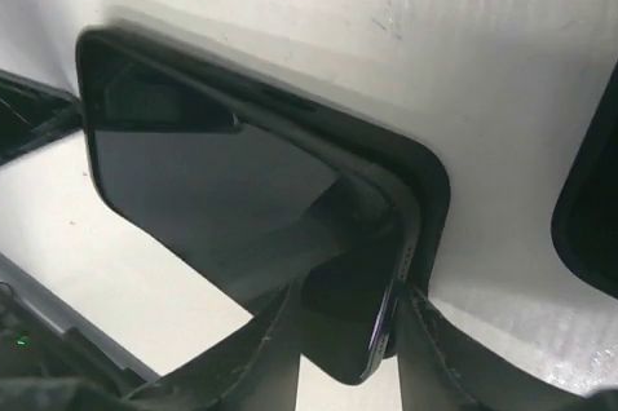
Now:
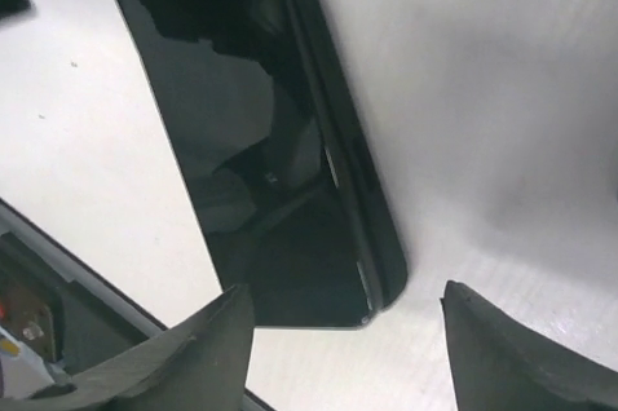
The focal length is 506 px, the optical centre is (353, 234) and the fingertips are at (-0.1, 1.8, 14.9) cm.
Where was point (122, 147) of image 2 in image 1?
[134, 242]
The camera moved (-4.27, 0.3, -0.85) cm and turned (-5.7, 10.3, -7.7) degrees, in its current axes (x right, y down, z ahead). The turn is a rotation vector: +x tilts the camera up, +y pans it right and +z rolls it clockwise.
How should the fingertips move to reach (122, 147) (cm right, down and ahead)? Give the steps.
In image 1: (134, 242)
Lens distortion: small
Corrected for the turn = (134, 242) rotated by (5.7, -10.3, 7.7) degrees = (18, 150)
Parallax in x = 18 - 122 = -104 px
Pixels from centre = 18 - 353 = -335 px
Depth = (focal length * move right - pixels from centre * move ahead) / parallax = (506 * (-4.27) - (-335) * (-0.85)) / (-104) = (-2160.62 - 284.75) / (-104) = -2445.37 / (-104) = 23.5 cm
Right of the camera = (x - centre x) * depth / focal length = (122 - 353) * 23.5 / 506 = -10.7 cm
Down from the camera = (y - centre y) * depth / focal length = (147 - 234) * 23.5 / 506 = -4.0 cm
Offset = (right, down, depth) - fingertips = (-10.7, -4.0, 23.5) - (-0.1, 1.8, 14.9) = (-10.6, -5.8, 8.6) cm
Would the fingertips close on that exact spot? no
